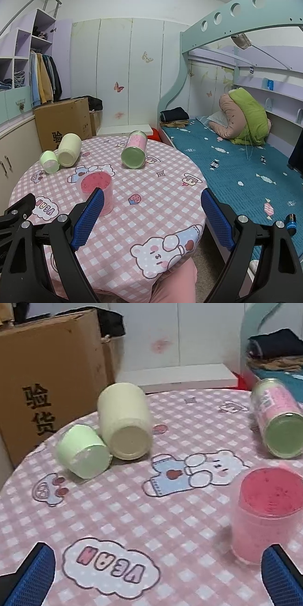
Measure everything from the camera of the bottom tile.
Query: Hey, how wide's the small green cup at (81, 457)?
Result: 71 mm
Query: What distance is the pink cup at (268, 513) from the camera at?
Result: 225 mm
Query: From the camera, how far is the cream jar at (123, 427)?
Result: 371 mm
Query: Depth to the round table at (60, 523), please.
Result: 321 mm
